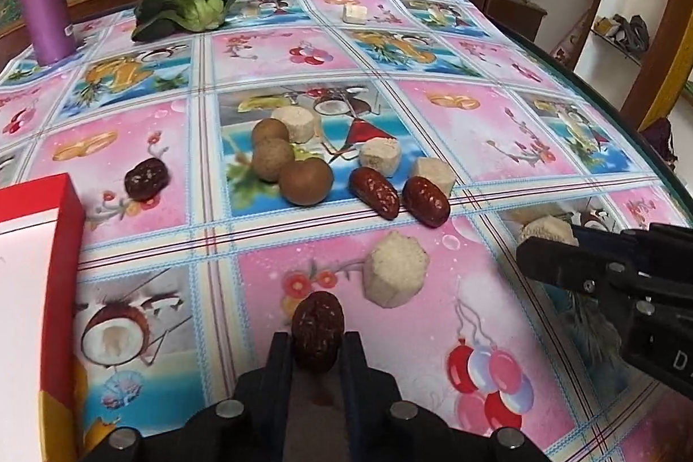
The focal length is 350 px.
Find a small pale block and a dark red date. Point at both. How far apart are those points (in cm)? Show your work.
Small pale block: at (354, 13), depth ≈ 34.9 cm
Dark red date: at (317, 331), depth ≈ 11.8 cm
Difference in the image plane ≈ 32.3 cm
Depth difference = 34.9 - 11.8 = 23.1 cm
Total distance = √(difference in the image plane² + depth difference²) = √(32.3² + 23.1²) = 39.7 cm
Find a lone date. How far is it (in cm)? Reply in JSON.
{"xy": [147, 178], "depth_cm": 16.3}
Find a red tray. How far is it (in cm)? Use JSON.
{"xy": [64, 223], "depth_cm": 13.1}
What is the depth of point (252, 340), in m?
0.131
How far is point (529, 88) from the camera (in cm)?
30.8
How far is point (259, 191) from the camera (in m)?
0.178
